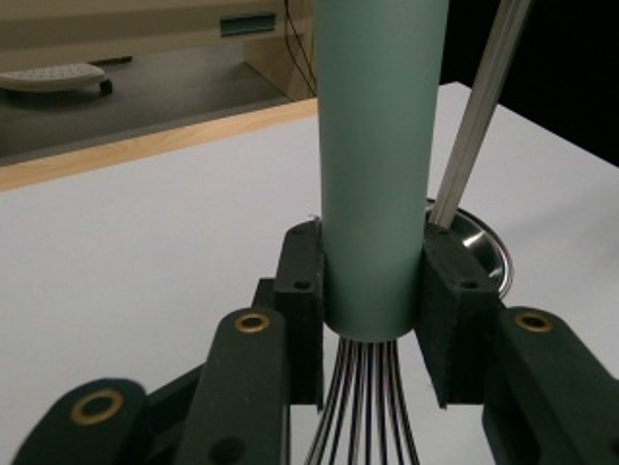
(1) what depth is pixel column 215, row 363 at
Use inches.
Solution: 2.4 in.
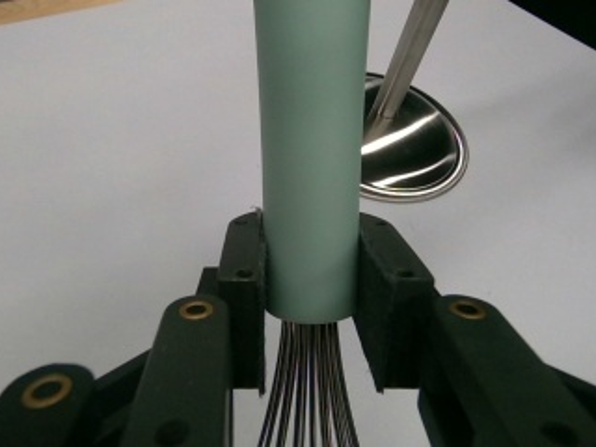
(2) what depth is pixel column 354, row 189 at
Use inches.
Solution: 3.6 in.
